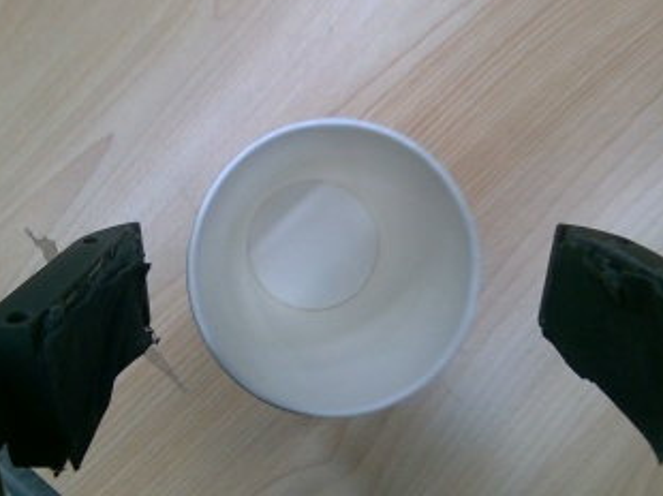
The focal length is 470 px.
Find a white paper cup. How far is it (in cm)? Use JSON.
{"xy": [332, 255], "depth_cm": 19.2}
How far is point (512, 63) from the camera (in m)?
0.192
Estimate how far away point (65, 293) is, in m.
0.068
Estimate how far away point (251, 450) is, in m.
0.200
